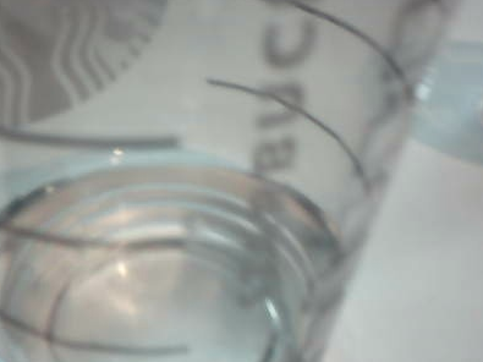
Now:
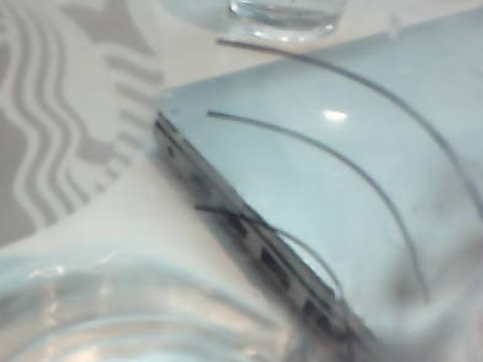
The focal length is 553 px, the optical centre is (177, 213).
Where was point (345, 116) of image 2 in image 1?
out of view
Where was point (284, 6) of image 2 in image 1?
out of view
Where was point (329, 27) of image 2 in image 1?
out of view
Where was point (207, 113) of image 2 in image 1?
out of view
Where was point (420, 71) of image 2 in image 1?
out of view
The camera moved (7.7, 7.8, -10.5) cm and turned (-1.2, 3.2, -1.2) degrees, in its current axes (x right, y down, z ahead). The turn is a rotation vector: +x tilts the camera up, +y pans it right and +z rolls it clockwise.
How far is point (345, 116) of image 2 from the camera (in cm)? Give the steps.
Same point in image 1: out of view, so can't triangulate
Depth ≈ 20.2 cm
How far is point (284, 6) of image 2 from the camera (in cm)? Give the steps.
Same point in image 1: out of view, so can't triangulate
Depth ≈ 27.7 cm
